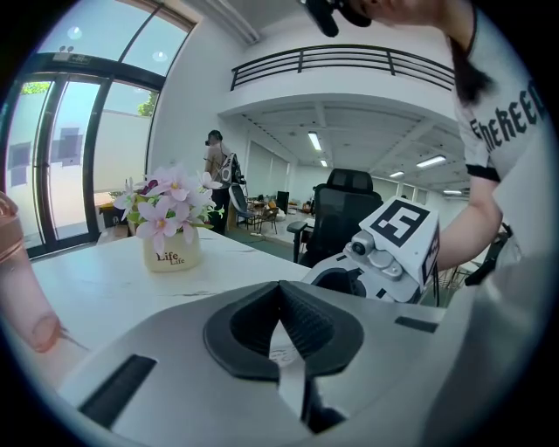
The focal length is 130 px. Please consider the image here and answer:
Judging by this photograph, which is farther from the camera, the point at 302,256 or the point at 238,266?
the point at 302,256

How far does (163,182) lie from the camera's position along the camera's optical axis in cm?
16.4

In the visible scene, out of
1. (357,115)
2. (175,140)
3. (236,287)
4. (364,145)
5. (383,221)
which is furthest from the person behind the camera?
(364,145)

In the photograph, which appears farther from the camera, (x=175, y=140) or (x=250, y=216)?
(x=250, y=216)

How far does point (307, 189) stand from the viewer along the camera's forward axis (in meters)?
5.175

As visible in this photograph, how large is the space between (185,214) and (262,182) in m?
4.468

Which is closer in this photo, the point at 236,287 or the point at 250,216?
the point at 236,287

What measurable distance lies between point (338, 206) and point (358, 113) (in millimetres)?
2432

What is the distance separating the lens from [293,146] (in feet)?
14.792

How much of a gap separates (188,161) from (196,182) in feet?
8.458

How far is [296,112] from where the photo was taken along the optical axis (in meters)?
2.398

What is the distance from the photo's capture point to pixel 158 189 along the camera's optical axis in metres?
0.149

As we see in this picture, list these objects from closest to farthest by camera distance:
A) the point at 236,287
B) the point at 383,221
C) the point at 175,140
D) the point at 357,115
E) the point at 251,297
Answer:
1. the point at 251,297
2. the point at 383,221
3. the point at 236,287
4. the point at 175,140
5. the point at 357,115

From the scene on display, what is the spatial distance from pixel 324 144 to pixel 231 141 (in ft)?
9.224

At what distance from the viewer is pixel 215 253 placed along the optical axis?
0.302m

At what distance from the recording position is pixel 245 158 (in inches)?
130.64

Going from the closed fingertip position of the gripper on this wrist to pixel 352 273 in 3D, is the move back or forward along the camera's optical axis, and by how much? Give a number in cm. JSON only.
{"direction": "forward", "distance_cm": 3.3}

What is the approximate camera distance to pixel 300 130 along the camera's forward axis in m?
3.241

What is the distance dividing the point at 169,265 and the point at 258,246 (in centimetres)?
217.7

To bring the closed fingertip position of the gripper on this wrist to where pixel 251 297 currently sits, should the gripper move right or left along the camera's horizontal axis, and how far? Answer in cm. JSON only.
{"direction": "left", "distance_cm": 2.5}

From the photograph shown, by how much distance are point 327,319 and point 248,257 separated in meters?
0.279

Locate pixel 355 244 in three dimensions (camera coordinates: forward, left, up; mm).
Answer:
(139, -92, -30)

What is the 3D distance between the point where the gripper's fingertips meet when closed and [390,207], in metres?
0.149

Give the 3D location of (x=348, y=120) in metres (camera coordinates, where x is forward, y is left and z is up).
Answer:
(2.230, -1.524, 2.136)

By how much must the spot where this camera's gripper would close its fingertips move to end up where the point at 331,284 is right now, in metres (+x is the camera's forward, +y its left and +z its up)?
(0.051, -0.066, -0.036)

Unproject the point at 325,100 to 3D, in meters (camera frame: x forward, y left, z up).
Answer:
(1.550, -0.741, 1.827)

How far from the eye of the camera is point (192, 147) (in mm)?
2029
